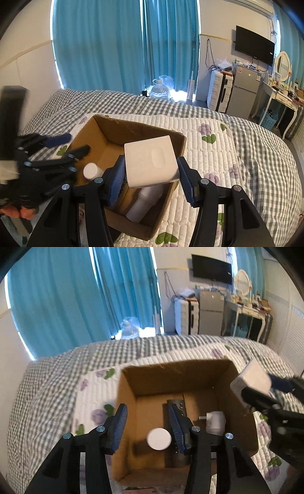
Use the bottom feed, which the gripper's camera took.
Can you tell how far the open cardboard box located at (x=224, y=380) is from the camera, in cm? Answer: 21.8 cm or so.
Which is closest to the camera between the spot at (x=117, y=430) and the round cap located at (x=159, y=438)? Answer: The nearer one is the spot at (x=117, y=430).
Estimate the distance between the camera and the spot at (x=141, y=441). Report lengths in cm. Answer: About 21.8 cm.
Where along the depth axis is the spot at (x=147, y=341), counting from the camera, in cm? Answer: Maybe 42.2 cm.
